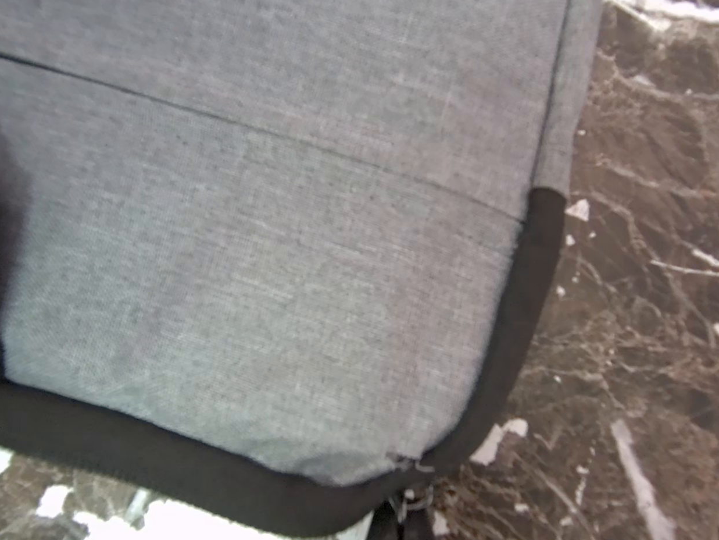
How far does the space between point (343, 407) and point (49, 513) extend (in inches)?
3.94

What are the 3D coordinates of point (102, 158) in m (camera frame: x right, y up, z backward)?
(-0.057, 0.023, -0.095)

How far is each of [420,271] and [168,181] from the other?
2.33 inches

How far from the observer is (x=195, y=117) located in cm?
9.5

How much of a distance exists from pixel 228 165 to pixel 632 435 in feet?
0.401

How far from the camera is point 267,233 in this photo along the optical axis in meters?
0.089

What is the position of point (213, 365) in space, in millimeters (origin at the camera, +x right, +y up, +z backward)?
(-31, -19, -86)

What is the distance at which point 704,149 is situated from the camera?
0.112 meters

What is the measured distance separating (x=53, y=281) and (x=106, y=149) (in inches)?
1.15

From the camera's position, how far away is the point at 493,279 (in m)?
0.089

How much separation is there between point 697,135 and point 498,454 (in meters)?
0.108

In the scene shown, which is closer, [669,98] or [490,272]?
[490,272]

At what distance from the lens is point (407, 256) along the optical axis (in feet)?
0.286

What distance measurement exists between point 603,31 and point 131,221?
0.479 ft

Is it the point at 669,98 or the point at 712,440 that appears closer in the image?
the point at 712,440

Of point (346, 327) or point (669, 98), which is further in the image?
point (669, 98)

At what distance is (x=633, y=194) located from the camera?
0.112 m

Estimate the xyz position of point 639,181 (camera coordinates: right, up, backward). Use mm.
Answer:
(85, 25, -112)

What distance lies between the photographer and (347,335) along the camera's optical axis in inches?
3.33

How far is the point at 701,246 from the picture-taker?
10.6 cm

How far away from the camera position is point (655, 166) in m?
0.113
